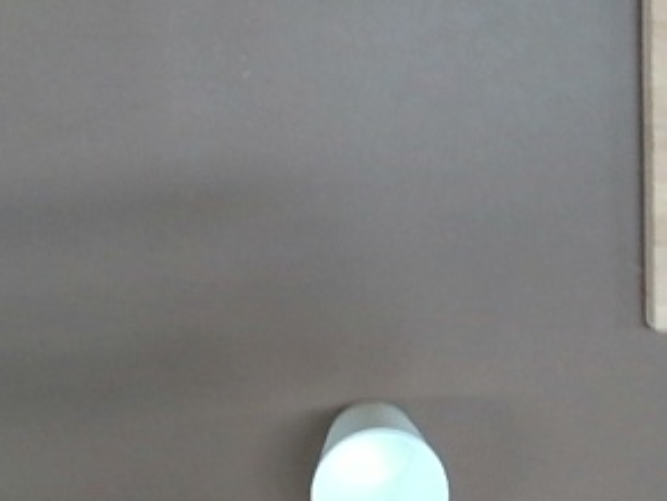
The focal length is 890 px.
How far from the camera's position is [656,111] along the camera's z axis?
1.702 ft

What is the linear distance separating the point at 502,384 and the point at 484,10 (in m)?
0.229

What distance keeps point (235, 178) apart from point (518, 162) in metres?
0.170

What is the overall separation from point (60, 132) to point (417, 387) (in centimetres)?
26.5

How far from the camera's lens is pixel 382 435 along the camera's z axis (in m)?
0.488

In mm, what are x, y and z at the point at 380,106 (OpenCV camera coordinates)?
(28, -85, 530)

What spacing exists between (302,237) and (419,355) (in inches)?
4.07

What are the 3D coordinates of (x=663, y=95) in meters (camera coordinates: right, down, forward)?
(0.194, -0.091, 0.517)

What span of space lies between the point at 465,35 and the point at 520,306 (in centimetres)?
16.8

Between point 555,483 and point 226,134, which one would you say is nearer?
point 226,134

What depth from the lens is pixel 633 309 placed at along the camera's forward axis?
0.549 metres

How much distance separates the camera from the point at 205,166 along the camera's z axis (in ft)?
1.753

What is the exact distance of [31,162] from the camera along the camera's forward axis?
533 mm

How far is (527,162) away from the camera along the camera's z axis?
1.756ft

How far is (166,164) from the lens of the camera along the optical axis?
0.534 metres

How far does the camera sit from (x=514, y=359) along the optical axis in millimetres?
554

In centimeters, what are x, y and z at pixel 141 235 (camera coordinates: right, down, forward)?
(-11.5, -0.9, 54.0)

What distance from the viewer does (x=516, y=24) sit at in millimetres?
523

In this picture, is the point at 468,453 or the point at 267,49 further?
the point at 468,453

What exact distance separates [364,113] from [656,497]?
0.311m
